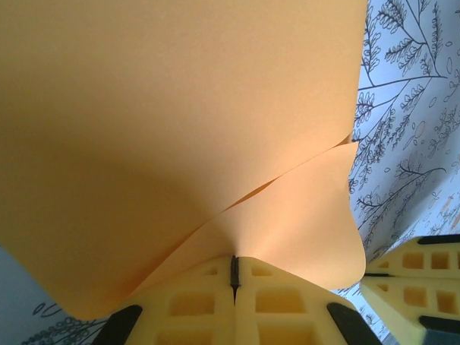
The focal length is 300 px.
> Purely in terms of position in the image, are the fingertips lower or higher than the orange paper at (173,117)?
lower
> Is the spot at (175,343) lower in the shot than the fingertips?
yes
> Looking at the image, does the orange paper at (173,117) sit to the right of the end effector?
no
